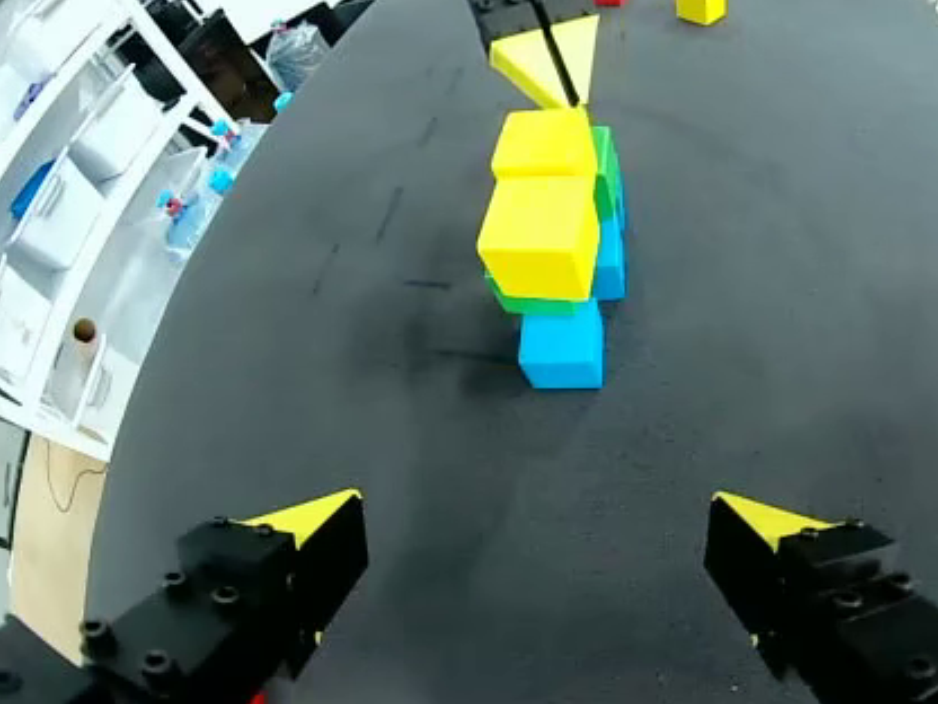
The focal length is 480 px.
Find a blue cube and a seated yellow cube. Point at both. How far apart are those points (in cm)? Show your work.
Blue cube: pixel (560, 355), depth ~ 18.4 cm
Seated yellow cube: pixel (544, 141), depth ~ 15.6 cm
Difference in the image plane ~ 7.6 cm
Depth difference = 18.4 - 15.6 = 2.8 cm
Straight-line distance = sqrt(difference in the image plane**2 + depth difference**2) = sqrt(7.6**2 + 2.8**2) = 8.1 cm
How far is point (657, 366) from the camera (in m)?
0.204
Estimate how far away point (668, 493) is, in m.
0.179
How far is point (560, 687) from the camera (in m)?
0.151
